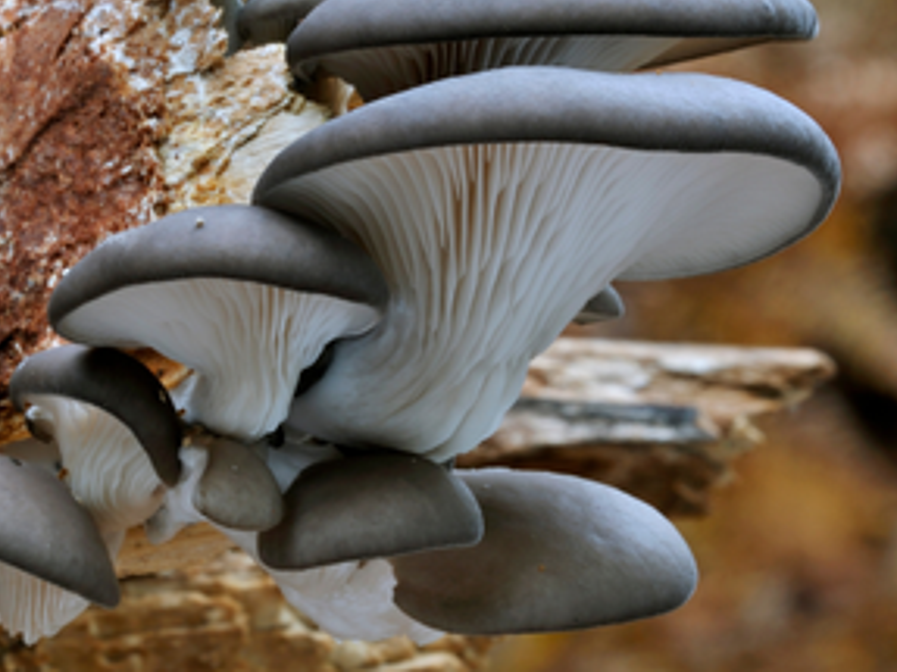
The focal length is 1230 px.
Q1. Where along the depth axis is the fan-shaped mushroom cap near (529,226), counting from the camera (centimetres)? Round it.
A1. Approx. 22 centimetres.

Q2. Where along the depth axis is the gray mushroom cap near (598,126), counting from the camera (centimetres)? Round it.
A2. Approx. 18 centimetres.

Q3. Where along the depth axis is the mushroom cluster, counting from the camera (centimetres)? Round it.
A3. Approx. 22 centimetres.

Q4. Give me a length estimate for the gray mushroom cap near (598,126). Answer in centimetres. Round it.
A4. Approx. 8 centimetres.

